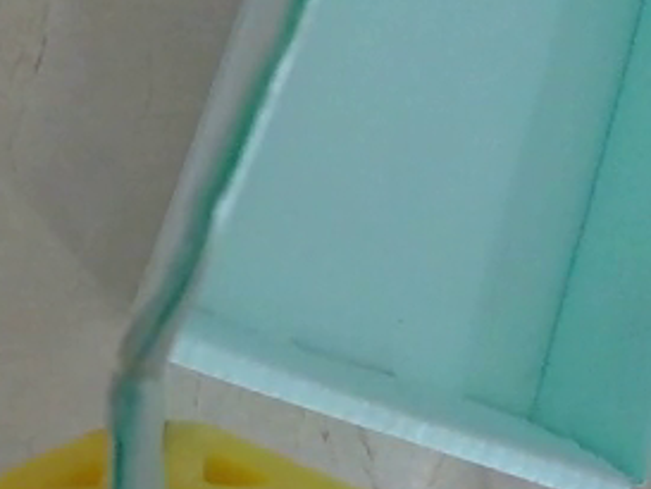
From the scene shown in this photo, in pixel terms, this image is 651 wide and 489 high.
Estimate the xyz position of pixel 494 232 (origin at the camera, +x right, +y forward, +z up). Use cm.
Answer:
(4.0, 23.9, 0.4)

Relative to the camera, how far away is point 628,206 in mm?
243

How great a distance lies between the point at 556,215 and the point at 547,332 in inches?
1.12

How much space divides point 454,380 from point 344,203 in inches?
1.97

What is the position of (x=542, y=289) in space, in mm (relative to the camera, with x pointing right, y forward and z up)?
(51, 244, -10)

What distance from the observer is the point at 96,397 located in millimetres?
211

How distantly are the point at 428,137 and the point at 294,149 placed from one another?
1.33 inches

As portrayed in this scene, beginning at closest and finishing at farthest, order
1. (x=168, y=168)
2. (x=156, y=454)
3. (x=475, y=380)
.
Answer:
(x=156, y=454) < (x=168, y=168) < (x=475, y=380)

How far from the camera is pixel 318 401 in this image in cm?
20.0

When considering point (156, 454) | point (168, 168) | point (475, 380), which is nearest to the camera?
point (156, 454)

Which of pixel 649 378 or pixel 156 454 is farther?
pixel 649 378

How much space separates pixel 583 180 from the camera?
0.813 ft

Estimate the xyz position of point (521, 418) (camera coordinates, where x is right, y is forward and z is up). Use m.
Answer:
(0.045, 0.244, -0.041)

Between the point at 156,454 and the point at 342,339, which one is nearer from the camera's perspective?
the point at 156,454

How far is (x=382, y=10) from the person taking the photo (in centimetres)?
22.8

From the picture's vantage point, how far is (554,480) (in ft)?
0.687

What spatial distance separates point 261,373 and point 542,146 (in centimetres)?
9.7

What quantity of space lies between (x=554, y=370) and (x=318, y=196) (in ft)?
0.235

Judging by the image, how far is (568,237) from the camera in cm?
24.7

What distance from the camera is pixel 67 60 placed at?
20.7 cm

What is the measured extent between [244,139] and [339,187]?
25 mm

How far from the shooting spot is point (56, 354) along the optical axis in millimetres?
207

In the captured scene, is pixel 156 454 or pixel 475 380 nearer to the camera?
pixel 156 454
